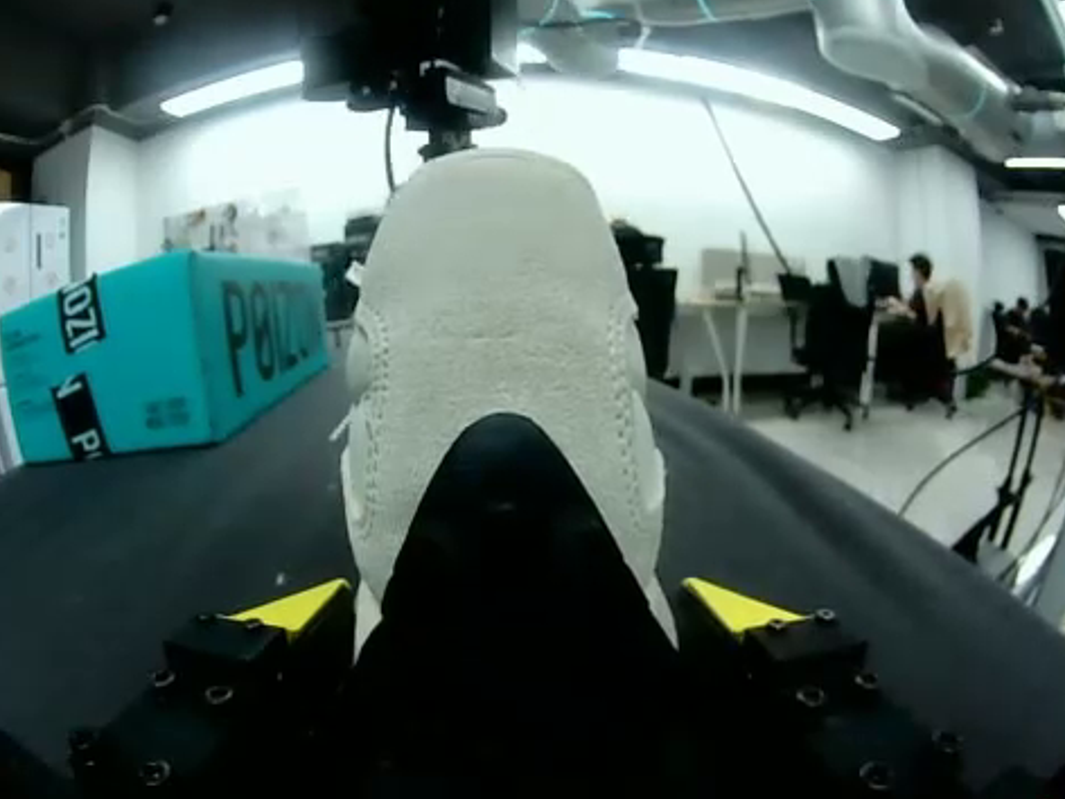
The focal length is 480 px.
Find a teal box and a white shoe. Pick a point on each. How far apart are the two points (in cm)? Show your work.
Teal box: at (163, 353), depth: about 29.7 cm
White shoe: at (499, 308), depth: about 9.7 cm
Gap across the image: about 27.7 cm
Depth gap = 29.7 - 9.7 = 20.0 cm
Straight-line distance = sqrt(gap across the image^2 + depth gap^2) = sqrt(27.7^2 + 20.0^2) = 34.2 cm
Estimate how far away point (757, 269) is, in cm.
320.7
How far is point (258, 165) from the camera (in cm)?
267.9
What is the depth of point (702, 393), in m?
3.46
